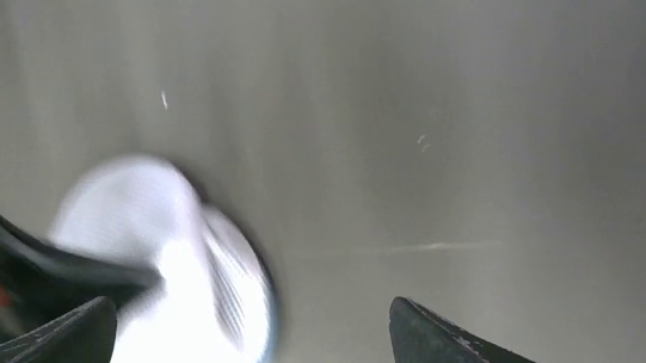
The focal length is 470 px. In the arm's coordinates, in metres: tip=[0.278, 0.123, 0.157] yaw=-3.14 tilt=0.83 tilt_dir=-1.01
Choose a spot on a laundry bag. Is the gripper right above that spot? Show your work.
Laundry bag: pixel (182, 312)
Spot straight below the gripper: (378, 235)
Gap right in the image ≈ -0.115 m
Gap up in the image ≈ -0.056 m
Image right, in the arm's axes = (cos(yaw), sin(yaw)) = (cos(-3.14), sin(-3.14)) = (-1.000, -0.002)
Image up, in the arm's axes = (-sin(yaw), cos(yaw)) = (0.002, -1.000)
Move = gap right * image right + gap up * image up = -0.115 * (-1.000, -0.002) + (-0.056) * (0.002, -1.000) = (0.115, 0.056) m
New position = tip + move = (0.278, 0.123) + (0.115, 0.056) = (0.393, 0.179) m
Distance to move = sqrt(0.115^2 + 0.056^2) = 0.128 m
Lined up (within 0.02 m)? 0.128 >= 0.02, so no
